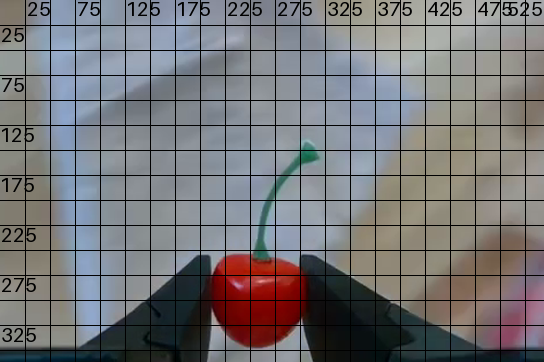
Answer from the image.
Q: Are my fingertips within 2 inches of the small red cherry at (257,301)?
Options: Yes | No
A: Yes
